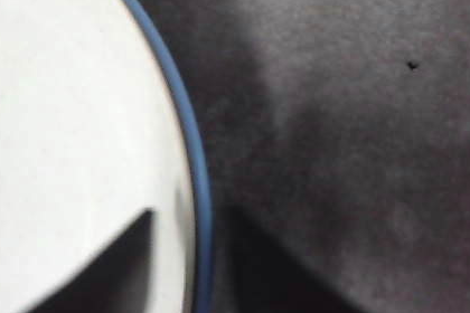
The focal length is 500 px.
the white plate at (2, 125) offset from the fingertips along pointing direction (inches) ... 1.6
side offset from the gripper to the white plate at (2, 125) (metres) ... left: 0.059
